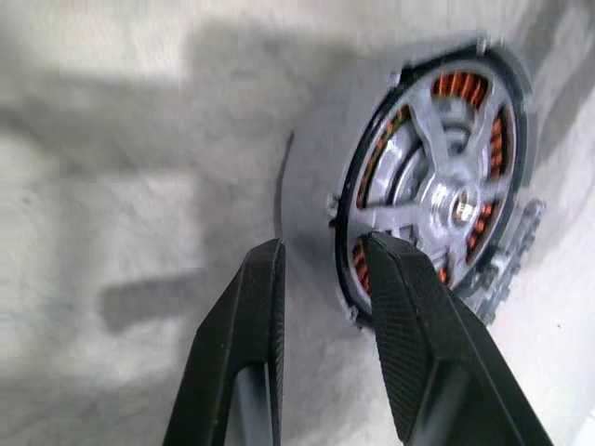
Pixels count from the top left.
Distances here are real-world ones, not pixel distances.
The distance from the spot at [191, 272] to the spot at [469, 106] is 96 millimetres.
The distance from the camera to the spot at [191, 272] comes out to 102 millimetres.
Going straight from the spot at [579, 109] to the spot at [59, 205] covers 254 millimetres.
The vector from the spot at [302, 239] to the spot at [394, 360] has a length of 42 millimetres.
